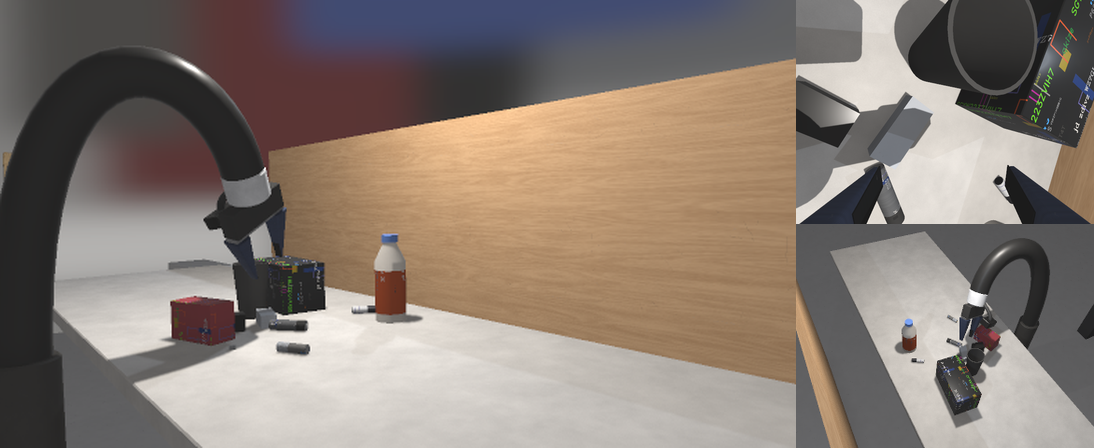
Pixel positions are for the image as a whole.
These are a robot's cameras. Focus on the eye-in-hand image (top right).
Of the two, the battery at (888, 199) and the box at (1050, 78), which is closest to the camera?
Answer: The box
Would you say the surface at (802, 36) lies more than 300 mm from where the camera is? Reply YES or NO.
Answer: NO
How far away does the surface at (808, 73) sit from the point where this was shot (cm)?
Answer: ~14.8 cm
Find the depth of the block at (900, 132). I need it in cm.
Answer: ~16.6 cm
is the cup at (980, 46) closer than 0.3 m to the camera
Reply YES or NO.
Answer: YES
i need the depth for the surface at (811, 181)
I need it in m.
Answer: ~0.158 m
